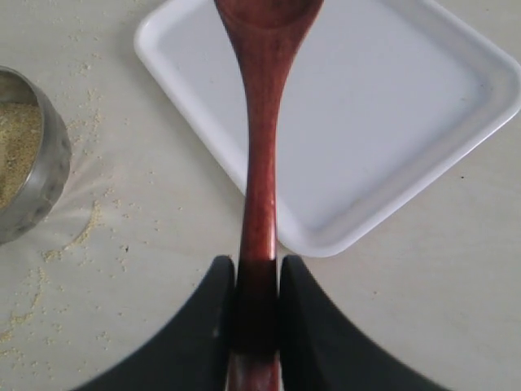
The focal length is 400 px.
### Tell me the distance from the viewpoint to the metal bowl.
0.272 m

